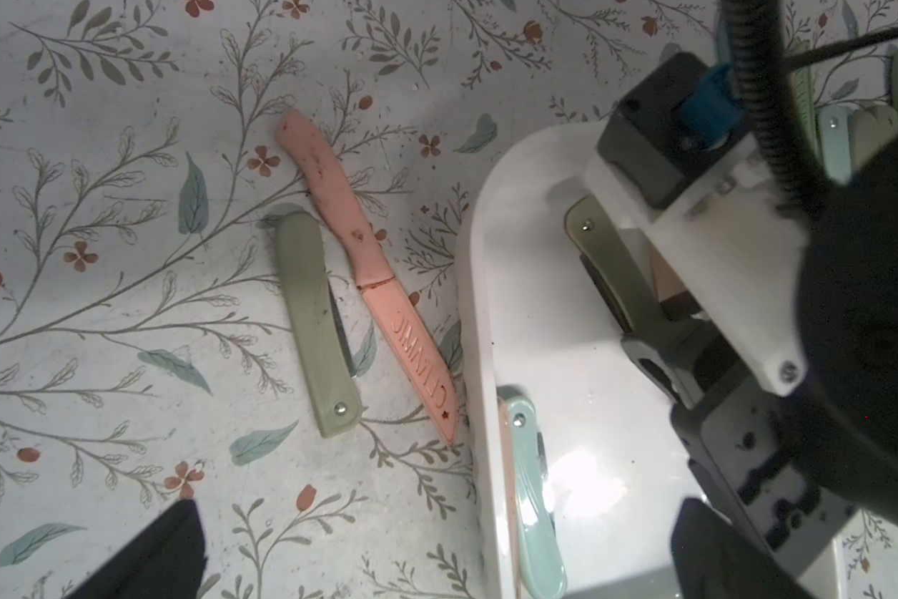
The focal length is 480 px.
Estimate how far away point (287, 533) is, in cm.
22.5
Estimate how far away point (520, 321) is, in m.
0.26
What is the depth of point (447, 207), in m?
0.26
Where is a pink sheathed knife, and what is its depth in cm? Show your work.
Pixel: (300, 138)
Endpoints: (288, 113), (456, 422)
Size in pixels = √((456 - 288)² + (422 - 113)²) = 352 px
Physical size ≈ 16.4 cm
Distance = focal length × physical size / size in pixels = 480 × 16.4 / 352 = 22.4 cm
